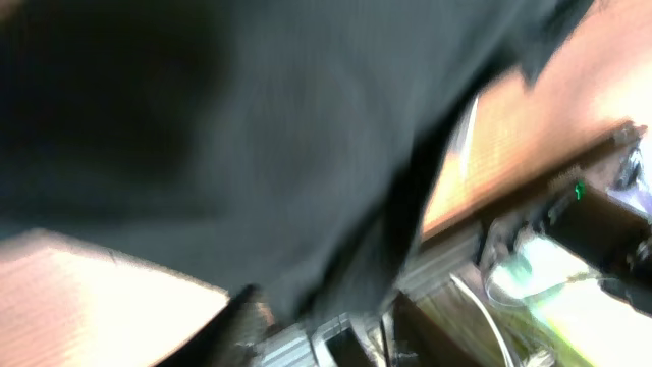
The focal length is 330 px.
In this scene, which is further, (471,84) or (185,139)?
(471,84)

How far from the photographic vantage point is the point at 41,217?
0.387 feet

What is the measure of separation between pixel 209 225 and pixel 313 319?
126 millimetres

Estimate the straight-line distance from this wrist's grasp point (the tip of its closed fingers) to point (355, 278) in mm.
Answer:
153

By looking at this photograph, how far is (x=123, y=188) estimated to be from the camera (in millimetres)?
127

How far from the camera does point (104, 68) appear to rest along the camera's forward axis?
11.0 cm

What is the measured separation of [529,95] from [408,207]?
12.7 centimetres

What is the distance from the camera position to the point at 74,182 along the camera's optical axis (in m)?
0.119

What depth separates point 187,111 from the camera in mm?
127

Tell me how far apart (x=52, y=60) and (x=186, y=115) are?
4.2 cm

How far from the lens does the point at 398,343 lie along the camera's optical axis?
0.078m

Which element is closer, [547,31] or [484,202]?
[547,31]

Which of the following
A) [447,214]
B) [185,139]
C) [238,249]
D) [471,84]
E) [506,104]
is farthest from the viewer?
[447,214]

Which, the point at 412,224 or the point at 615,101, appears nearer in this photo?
the point at 412,224

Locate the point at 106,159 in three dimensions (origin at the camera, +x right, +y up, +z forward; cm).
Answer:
(-8.1, 0.9, 12.1)

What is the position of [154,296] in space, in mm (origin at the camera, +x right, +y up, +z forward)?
(-95, -61, 181)

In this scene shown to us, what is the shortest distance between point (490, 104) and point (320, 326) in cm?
20.2

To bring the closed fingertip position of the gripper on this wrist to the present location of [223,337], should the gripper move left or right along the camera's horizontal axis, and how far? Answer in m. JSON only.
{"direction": "left", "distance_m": 0.019}

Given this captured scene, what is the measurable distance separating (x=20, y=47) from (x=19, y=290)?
0.106 meters

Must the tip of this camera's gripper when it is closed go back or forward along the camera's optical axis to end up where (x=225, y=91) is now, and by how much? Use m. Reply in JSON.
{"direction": "forward", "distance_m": 0.035}

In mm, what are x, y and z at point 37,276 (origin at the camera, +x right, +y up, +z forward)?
(-128, -41, 145)

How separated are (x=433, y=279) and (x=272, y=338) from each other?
0.487 ft

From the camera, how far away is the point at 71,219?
12.3 cm

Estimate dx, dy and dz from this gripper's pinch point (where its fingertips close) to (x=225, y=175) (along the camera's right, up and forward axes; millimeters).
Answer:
(-44, 38, 52)

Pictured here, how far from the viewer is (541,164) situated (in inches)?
12.45

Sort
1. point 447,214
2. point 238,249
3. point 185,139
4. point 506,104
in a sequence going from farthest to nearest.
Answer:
point 447,214 > point 506,104 > point 238,249 > point 185,139

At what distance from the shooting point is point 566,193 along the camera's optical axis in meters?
0.289
